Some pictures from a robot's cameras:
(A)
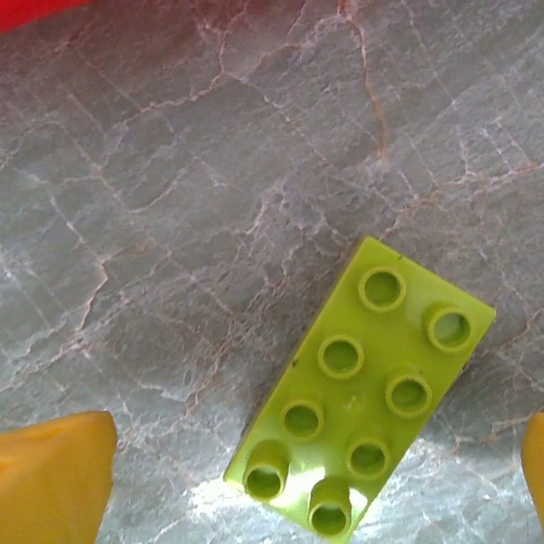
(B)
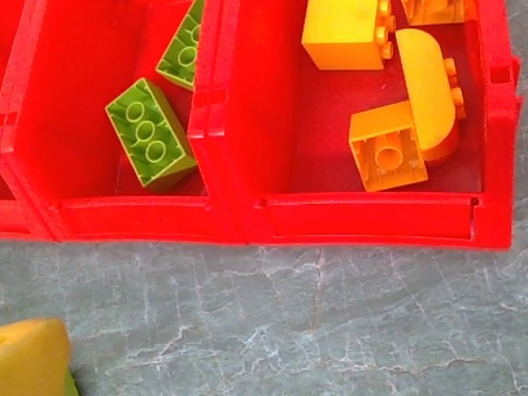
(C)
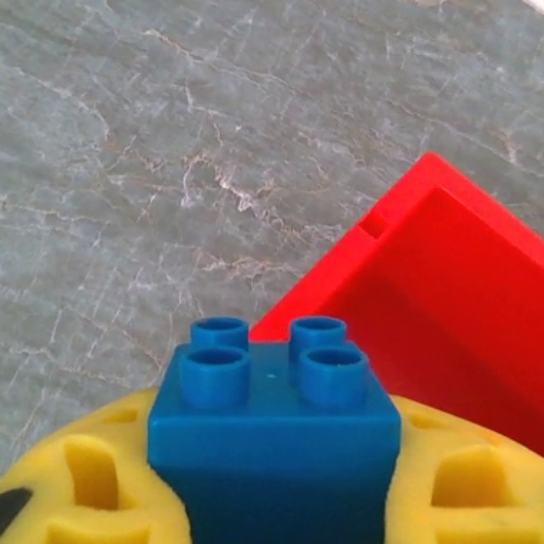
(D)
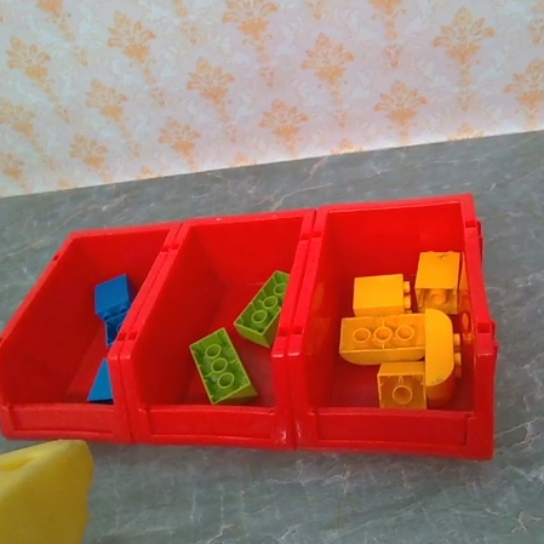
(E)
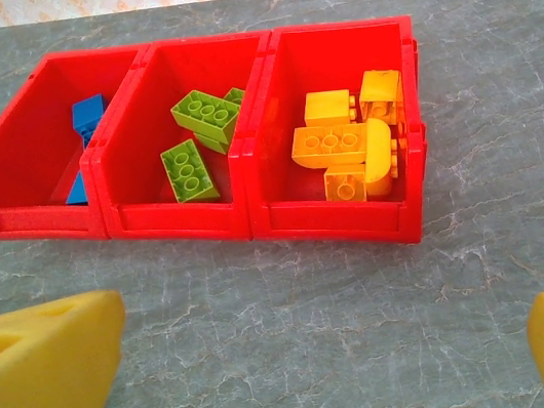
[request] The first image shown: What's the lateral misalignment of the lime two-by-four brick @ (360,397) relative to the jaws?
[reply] 0.3 inches to the right.
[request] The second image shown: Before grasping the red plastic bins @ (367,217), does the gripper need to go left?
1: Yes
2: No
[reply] 2
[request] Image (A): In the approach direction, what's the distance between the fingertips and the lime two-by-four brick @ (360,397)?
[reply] 0.2 inches.
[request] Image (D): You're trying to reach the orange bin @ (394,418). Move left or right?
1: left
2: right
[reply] 2
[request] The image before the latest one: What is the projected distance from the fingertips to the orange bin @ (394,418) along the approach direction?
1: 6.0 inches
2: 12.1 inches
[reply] 1
